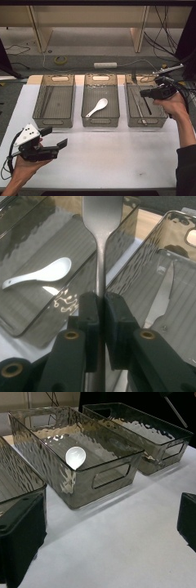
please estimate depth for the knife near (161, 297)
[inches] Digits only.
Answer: 10.8
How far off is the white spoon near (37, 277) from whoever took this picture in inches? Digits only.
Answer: 11.7
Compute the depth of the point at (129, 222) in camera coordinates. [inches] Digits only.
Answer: 10.8
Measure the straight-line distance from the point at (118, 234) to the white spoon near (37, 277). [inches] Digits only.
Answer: 5.9
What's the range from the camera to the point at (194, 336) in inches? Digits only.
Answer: 9.7
